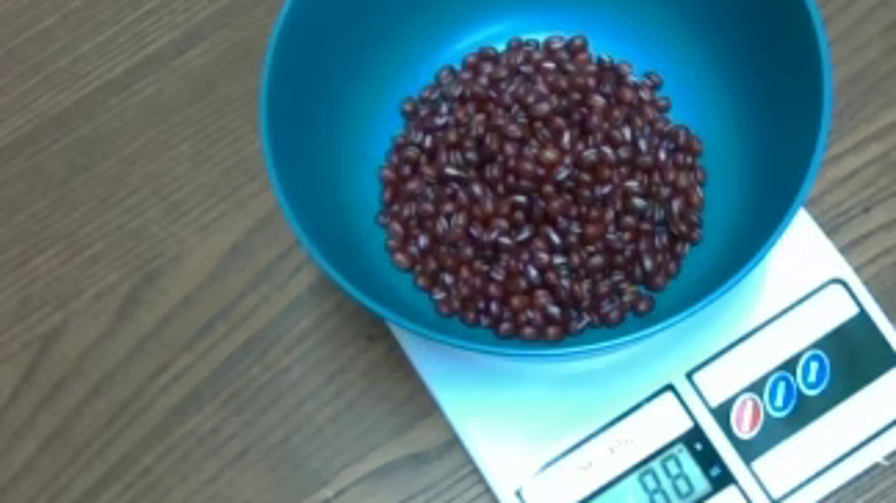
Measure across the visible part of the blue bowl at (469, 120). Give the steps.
Actual span ≈ 16.6 cm
Edges: (261, 120), (828, 120)
Apparent span = 828 − 261 = 567 px
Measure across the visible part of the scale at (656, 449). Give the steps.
Actual span ≈ 15.1 cm
Edges: (493, 489), (848, 268)
Apparent span = √((848 − 493)² + (489 − 268)²) = 418 px
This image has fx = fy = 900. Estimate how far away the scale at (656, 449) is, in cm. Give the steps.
Depth = focal length × actual span ÷ apparent span = 900 × 15.1 ÷ 418 = 32.5 cm
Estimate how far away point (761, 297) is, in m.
0.326
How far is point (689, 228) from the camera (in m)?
0.309
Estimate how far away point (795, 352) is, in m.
0.322
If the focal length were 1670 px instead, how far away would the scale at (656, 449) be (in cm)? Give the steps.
Depth = focal length × actual span ÷ apparent span = 1670 × 15.1 ÷ 418 = 60.3 cm
